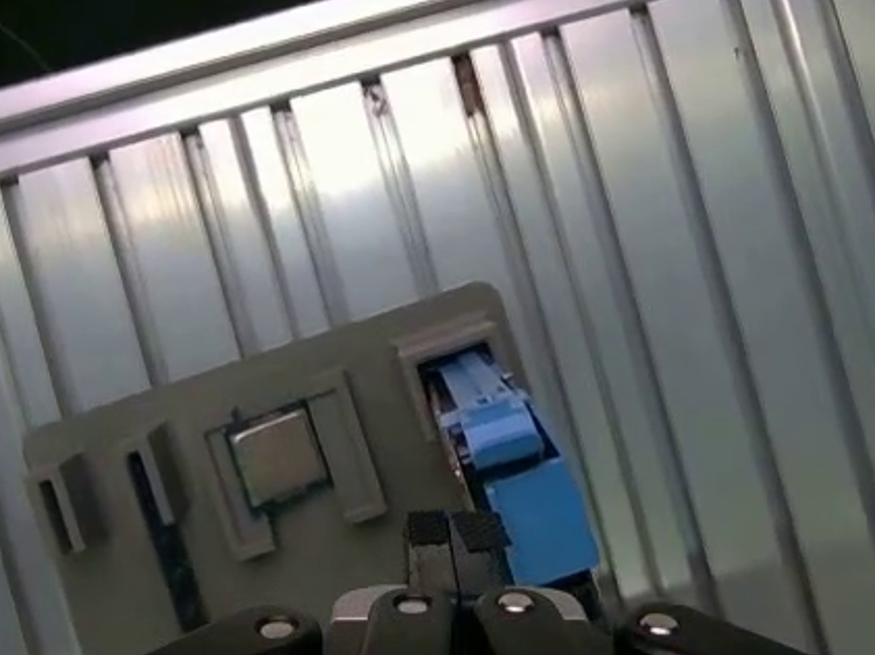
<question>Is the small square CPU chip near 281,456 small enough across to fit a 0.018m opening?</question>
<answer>no</answer>
